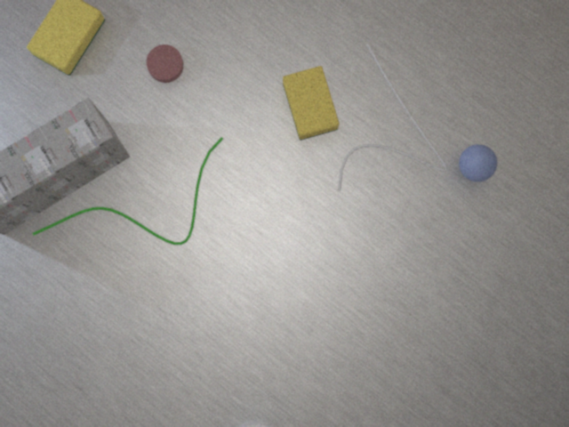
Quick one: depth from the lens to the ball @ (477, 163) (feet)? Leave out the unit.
4.1
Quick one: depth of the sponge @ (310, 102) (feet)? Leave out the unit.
4.2
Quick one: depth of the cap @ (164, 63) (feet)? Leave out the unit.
4.3
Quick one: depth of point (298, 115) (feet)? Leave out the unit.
4.2
